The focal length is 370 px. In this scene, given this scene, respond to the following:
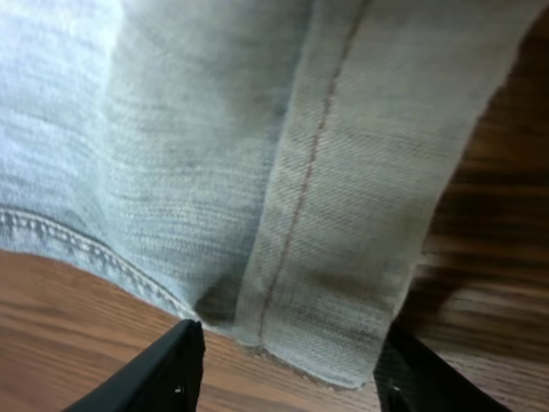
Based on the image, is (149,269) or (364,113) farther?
(149,269)

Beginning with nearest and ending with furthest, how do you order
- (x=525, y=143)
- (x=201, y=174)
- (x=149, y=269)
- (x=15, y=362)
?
1. (x=525, y=143)
2. (x=201, y=174)
3. (x=149, y=269)
4. (x=15, y=362)

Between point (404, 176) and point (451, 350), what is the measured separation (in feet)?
0.158

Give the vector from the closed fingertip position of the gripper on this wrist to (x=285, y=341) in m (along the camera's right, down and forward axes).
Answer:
(0.000, 0.003, 0.006)

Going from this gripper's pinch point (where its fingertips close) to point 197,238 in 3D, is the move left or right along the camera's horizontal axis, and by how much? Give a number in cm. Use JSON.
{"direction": "left", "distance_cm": 2.4}

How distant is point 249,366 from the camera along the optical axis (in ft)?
0.422

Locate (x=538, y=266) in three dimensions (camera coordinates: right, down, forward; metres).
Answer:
(0.052, 0.012, 0.071)

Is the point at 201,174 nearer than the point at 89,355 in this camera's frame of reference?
Yes

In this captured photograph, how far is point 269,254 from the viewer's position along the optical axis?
9.3cm

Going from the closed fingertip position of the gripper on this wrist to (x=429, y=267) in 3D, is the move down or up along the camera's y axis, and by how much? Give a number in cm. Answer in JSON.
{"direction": "up", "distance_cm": 2.1}

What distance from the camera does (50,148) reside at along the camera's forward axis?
115mm

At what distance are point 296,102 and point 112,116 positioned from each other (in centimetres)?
5.1

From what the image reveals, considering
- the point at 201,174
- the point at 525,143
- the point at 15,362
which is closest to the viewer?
the point at 525,143

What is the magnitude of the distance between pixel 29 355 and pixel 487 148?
9.75 inches

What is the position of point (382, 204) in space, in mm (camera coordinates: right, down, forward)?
(23, 0, 77)

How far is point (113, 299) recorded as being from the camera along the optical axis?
0.144m

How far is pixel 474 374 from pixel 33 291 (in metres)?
0.176

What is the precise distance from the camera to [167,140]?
9.1 centimetres

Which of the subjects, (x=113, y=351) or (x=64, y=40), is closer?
(x=64, y=40)

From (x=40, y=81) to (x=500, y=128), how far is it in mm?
112

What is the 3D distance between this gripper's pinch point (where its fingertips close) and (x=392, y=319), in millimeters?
27

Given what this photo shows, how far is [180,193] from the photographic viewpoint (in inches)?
3.85

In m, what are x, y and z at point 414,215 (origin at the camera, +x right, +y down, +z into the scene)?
(0.029, 0.002, 0.076)

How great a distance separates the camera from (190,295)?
114mm

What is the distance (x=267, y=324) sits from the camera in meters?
0.102

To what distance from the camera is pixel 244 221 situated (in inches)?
3.66

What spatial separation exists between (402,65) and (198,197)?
57 millimetres
